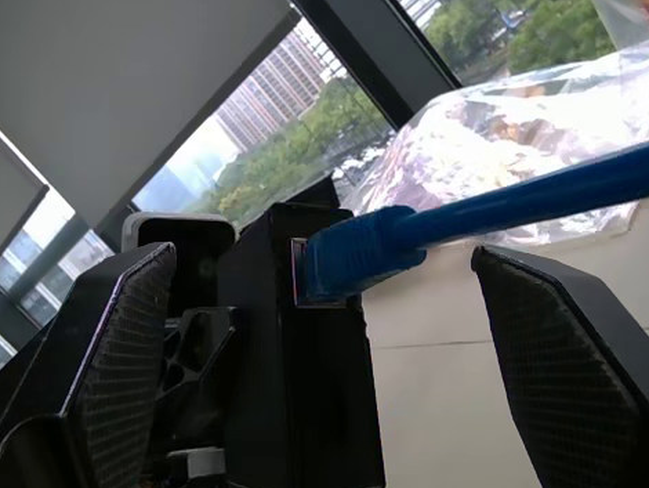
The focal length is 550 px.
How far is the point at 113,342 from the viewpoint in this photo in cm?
6.9

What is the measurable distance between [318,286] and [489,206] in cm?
4.1

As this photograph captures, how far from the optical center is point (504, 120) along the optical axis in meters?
0.496

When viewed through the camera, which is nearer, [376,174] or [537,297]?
[537,297]

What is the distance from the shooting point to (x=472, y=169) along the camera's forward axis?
48.6cm

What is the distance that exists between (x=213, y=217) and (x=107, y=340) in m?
0.163

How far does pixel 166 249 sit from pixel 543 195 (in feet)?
0.199

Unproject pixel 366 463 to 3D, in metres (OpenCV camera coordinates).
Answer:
(0.009, 0.047, 0.119)

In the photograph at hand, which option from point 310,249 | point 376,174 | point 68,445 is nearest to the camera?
point 68,445

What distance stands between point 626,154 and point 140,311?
67mm

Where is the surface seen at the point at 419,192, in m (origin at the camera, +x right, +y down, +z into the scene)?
(0.086, -0.047, 0.511)

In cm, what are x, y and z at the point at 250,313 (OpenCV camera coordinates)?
(-1.8, 1.7, 13.2)

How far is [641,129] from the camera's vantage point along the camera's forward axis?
0.385 meters

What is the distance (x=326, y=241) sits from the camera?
106mm

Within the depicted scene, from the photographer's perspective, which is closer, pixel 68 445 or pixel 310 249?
pixel 68 445

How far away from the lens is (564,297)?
0.258ft

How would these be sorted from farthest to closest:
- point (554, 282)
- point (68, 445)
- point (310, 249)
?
1. point (310, 249)
2. point (554, 282)
3. point (68, 445)

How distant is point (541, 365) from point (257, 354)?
0.217 ft

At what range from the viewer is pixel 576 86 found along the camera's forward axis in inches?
17.40

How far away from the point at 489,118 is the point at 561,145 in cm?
9.1

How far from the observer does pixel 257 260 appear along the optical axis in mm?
128

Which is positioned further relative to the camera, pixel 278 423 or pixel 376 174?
pixel 376 174

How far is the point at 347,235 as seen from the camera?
4.01 inches
